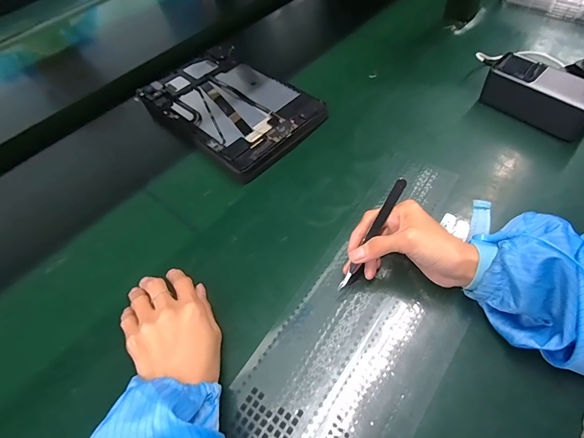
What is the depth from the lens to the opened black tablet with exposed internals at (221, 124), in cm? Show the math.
Edge pixels: (137, 91), (327, 117)
Actual size across the line of sight ≈ 26.9 cm
Size in pixels = √((327 - 137)² + (117 - 91)²) = 192 px
Focal length ≈ 340 px
Distance = focal length · actual size / size in pixels = 340 · 26.9 / 192 = 47.6 cm
